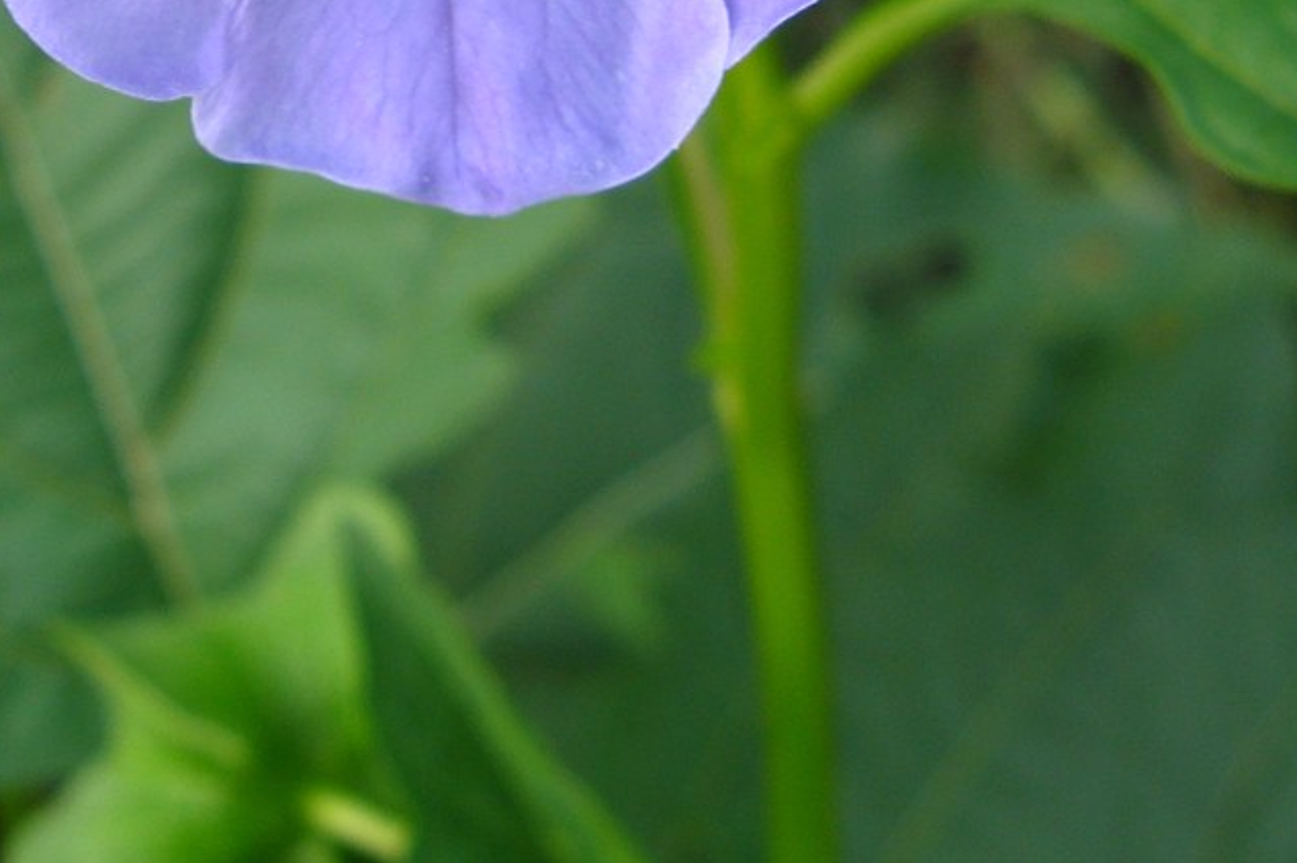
The range from the camera to the flower petal @ (463,29) is 12.2 cm.
The spot at (1220,450) appears at a camera distance of 20.4 cm.
The spot at (1120,287) lies at roughly 22.8 cm from the camera.
From the viewpoint of this photo, the spot at (897,536) is 20.3 cm away.
The z-distance from the camera to the spot at (1248,117) is 13.7 cm.
